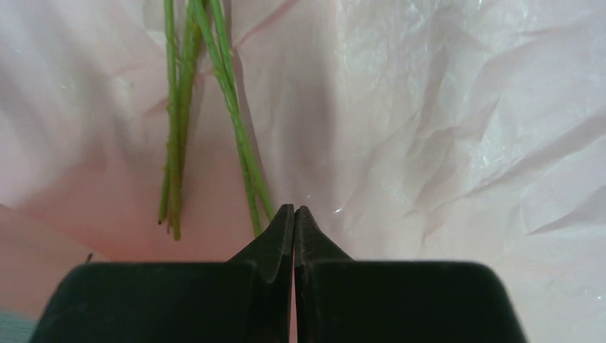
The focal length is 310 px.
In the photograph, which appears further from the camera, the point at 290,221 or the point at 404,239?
the point at 404,239

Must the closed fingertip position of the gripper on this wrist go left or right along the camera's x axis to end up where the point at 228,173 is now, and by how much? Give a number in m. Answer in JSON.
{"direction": "left", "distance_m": 0.043}

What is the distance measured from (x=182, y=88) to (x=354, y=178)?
0.115m

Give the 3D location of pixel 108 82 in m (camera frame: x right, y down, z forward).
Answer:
(-0.124, -0.060, 0.198)

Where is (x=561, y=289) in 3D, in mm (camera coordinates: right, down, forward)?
(150, 65, 175)

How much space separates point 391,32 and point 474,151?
7.5 centimetres

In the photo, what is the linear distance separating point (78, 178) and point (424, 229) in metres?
0.247

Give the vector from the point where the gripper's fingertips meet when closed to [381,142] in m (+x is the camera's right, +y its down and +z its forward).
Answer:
(0.049, -0.036, 0.023)

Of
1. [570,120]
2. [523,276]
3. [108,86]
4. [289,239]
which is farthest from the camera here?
[108,86]

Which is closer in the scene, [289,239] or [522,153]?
[289,239]

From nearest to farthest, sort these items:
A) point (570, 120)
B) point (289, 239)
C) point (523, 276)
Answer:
point (289, 239) < point (570, 120) < point (523, 276)

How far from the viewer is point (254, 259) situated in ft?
0.271

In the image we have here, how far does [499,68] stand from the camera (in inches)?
5.84

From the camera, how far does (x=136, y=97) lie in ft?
0.644

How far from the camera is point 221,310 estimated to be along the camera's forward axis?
0.102ft

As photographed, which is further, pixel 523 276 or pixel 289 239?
pixel 523 276

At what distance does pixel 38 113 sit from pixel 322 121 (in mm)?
206

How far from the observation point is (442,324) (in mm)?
30

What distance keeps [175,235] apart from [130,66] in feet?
0.380

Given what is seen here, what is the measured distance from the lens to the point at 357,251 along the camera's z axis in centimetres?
19.7

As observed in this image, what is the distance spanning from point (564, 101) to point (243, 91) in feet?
0.537

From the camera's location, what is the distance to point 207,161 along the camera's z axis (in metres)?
0.199

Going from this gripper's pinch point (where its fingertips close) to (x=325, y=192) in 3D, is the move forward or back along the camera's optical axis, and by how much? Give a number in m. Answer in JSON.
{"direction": "forward", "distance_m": 0.039}

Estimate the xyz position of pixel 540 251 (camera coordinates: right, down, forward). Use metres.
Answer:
(0.136, 0.043, 0.172)

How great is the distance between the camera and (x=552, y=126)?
0.151m

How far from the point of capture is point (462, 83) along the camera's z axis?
0.154m

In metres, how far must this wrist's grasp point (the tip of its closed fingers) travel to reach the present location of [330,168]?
0.045
